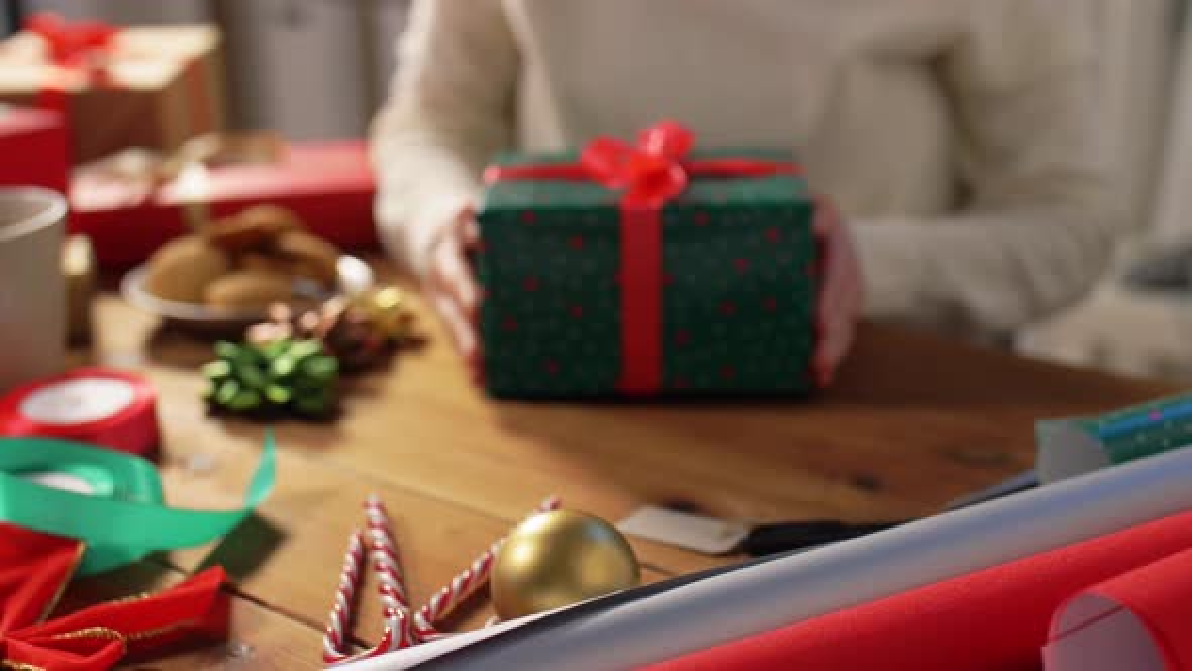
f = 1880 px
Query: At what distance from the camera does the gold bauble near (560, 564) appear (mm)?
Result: Around 843mm.
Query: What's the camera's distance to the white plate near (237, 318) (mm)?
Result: It's roughly 1195mm from the lens.
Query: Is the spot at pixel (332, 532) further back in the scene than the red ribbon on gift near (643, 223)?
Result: no
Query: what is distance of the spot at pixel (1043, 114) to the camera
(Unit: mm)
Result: Its depth is about 1376mm.
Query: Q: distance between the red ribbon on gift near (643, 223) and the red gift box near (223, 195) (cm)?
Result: Estimated: 40.4cm.
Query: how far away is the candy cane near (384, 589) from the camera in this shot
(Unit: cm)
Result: It's roughly 88.8cm from the lens.
